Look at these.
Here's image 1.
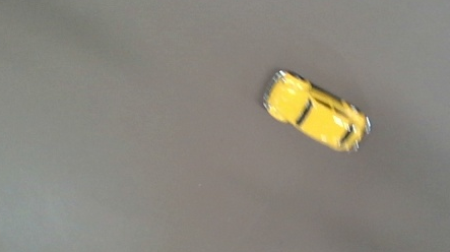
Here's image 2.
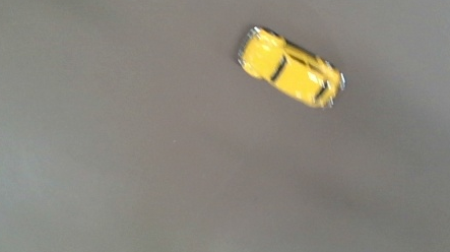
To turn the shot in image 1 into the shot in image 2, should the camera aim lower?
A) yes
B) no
A
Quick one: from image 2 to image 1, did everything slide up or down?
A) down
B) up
A
